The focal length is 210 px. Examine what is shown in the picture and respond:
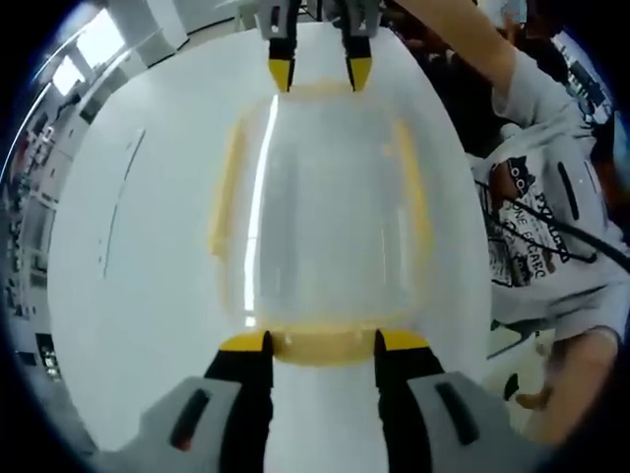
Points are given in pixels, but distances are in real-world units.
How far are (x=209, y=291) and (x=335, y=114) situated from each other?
9.97 inches

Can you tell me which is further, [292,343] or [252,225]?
[252,225]

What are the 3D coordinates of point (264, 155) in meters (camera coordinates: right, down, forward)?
(-0.064, -0.092, 0.220)

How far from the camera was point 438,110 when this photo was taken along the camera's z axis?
241mm

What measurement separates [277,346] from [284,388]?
10.1cm

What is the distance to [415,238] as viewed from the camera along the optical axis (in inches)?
7.55

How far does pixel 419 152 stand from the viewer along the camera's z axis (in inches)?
8.59

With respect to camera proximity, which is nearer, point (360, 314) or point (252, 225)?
point (360, 314)

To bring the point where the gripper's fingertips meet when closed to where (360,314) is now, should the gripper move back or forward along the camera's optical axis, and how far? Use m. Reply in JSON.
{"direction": "forward", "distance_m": 0.050}

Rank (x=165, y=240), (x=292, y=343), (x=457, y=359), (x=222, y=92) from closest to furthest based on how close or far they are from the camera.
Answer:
1. (x=292, y=343)
2. (x=457, y=359)
3. (x=165, y=240)
4. (x=222, y=92)

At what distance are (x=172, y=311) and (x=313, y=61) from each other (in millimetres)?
435

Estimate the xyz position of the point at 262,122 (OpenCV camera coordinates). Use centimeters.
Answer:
(-7.5, -14.6, 23.5)

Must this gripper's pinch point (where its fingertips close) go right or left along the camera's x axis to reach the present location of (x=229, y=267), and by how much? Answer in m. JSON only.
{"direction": "left", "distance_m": 0.086}

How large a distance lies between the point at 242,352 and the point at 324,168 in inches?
7.33

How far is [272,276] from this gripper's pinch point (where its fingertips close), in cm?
7.6

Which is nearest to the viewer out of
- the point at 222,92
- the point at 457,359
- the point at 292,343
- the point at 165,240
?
the point at 292,343

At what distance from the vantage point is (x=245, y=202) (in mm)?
206

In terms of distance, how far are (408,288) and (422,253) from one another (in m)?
0.04

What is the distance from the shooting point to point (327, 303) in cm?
17.8

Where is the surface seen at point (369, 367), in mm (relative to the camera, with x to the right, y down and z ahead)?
(46, 124, 163)

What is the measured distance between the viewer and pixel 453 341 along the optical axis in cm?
16.3

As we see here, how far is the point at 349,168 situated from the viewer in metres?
0.21

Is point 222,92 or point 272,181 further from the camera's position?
point 222,92

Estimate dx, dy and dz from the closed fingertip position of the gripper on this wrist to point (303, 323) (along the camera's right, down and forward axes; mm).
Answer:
(-12, 27, 46)

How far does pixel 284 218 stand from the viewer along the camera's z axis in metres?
0.20

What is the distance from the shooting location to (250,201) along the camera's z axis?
0.676 ft

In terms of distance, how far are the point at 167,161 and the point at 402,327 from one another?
1.191ft
